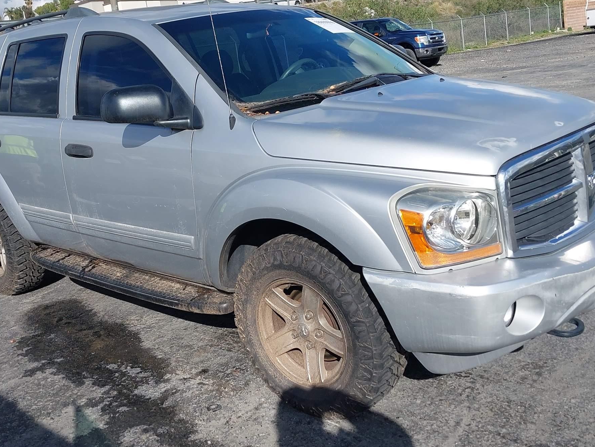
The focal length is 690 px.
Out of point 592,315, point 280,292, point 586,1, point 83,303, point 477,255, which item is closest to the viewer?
point 477,255

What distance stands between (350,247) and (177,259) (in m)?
1.28

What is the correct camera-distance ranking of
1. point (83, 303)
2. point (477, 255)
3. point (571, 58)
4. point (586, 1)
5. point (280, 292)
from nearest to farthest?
point (477, 255), point (280, 292), point (83, 303), point (571, 58), point (586, 1)

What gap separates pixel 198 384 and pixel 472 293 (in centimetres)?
171

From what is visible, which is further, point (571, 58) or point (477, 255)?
point (571, 58)

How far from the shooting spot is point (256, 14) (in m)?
4.26

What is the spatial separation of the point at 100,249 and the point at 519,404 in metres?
2.61

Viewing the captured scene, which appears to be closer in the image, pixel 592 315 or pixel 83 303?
pixel 592 315

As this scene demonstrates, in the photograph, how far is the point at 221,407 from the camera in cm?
346

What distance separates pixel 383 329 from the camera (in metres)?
3.00

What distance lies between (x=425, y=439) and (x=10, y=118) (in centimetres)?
352

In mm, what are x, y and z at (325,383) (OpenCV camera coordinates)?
(126, 735, 3239)

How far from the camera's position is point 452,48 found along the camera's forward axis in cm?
3293

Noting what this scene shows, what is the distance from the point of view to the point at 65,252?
15.9ft

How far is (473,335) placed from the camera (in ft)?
8.84

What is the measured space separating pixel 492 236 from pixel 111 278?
2435 mm

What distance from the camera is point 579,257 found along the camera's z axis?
2919mm

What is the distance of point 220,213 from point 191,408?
39.0 inches

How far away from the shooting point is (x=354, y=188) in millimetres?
2887

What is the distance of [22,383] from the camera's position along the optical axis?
155 inches

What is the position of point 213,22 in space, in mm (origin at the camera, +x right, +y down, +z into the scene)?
(-496, -1188, 4029)

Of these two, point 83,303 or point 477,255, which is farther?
point 83,303

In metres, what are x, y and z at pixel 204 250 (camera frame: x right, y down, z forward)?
(-0.49, 0.14, 3.61)
